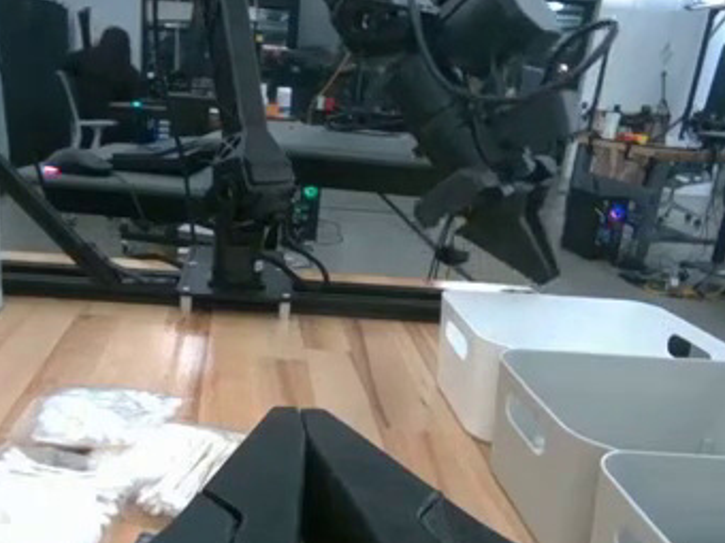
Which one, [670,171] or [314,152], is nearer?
[314,152]

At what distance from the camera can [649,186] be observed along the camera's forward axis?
169.40 inches

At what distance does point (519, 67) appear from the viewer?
557 mm

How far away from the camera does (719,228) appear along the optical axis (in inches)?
158.69

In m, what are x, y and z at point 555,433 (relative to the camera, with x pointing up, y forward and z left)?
(-0.089, 0.392, -0.103)

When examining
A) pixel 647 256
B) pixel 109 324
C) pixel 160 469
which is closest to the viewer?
pixel 160 469

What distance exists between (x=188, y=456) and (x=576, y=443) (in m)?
0.226

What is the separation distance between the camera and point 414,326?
0.732 meters

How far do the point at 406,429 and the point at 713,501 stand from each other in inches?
7.92

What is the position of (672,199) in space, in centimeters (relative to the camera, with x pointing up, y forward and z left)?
(43.2, 459.1, -185.5)

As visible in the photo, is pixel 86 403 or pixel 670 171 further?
pixel 670 171

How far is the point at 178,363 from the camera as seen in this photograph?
569 mm

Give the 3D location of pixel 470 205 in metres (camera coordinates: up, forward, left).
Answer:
(0.052, 0.569, -0.082)

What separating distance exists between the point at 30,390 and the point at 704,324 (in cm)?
349.4

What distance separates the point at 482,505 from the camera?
0.428 meters

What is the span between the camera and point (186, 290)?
0.698 m

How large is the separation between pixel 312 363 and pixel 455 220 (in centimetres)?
17.3

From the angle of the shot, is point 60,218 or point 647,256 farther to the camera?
point 647,256

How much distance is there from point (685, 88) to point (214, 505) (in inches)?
210.21

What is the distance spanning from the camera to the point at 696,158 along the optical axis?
164.55 inches

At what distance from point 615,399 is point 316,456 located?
45.9cm

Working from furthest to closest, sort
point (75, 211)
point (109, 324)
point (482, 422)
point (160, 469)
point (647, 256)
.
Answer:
point (647, 256) > point (75, 211) > point (109, 324) > point (482, 422) > point (160, 469)

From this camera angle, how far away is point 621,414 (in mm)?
506
